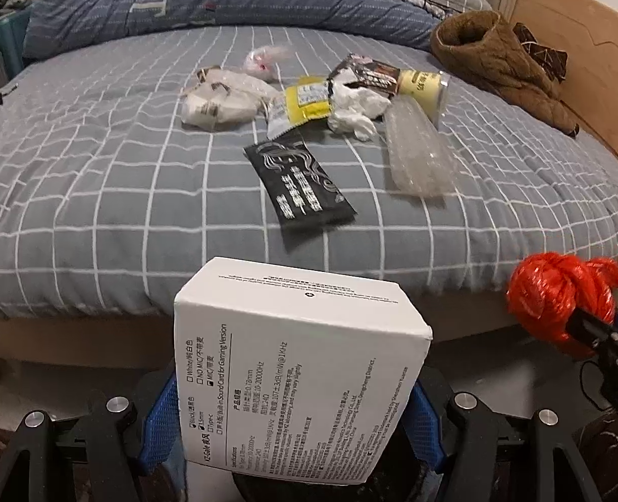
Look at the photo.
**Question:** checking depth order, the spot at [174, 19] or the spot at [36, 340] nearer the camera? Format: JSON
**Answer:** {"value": "spot at [36, 340]"}

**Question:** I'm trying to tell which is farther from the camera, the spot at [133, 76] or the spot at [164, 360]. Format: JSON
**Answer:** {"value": "spot at [133, 76]"}

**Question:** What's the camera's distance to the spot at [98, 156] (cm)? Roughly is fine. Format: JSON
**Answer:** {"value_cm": 27}

